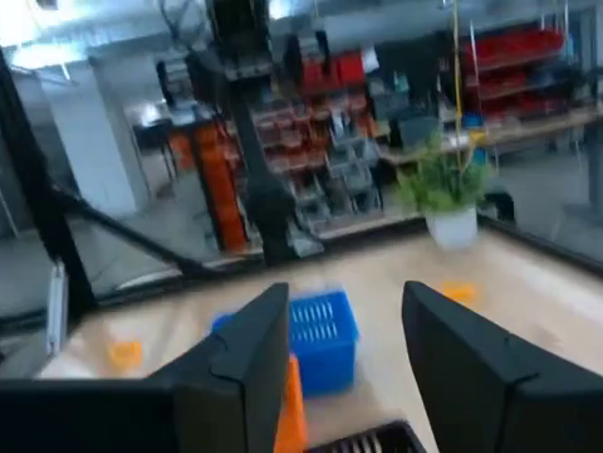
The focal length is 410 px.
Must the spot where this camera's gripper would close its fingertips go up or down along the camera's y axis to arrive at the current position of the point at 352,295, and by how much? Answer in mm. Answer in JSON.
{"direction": "down", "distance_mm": 69}

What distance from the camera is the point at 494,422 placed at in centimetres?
6.2

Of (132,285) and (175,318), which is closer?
(175,318)

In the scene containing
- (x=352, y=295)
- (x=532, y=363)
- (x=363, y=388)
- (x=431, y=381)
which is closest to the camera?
(x=532, y=363)

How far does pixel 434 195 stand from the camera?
1.957 ft

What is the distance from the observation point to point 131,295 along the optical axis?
0.635 metres

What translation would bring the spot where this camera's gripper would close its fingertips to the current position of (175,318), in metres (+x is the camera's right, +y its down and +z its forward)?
(-0.179, 0.104, 0.429)

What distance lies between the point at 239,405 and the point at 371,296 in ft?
1.526

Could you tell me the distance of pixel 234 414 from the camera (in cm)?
5.4

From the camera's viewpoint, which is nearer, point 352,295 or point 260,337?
point 260,337

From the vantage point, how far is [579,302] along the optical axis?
1.327ft

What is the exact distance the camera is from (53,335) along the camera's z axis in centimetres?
54.6

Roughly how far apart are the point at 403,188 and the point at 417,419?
1.294 ft

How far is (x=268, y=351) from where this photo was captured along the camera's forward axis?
73mm

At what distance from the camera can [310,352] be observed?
37.2cm

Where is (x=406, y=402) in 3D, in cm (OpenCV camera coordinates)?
(8.6, 14.3, 32.8)

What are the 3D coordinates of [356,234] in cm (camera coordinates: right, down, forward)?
(9.8, 1.4, 72.7)

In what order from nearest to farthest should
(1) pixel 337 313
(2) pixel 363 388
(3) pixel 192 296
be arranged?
1. (2) pixel 363 388
2. (1) pixel 337 313
3. (3) pixel 192 296

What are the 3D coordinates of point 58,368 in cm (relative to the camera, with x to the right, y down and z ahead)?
(-28.3, 16.5, 46.8)

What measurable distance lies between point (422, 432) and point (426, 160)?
0.432 metres

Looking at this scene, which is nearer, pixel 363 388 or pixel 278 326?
pixel 278 326

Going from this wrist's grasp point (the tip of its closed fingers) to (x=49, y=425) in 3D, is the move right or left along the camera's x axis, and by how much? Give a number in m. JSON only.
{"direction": "left", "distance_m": 0.033}

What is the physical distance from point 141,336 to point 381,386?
0.315m

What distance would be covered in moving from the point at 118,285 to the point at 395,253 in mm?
458

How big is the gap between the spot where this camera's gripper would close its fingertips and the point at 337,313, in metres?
0.309

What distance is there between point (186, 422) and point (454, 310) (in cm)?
6.2

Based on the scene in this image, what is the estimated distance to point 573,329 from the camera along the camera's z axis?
36.5cm
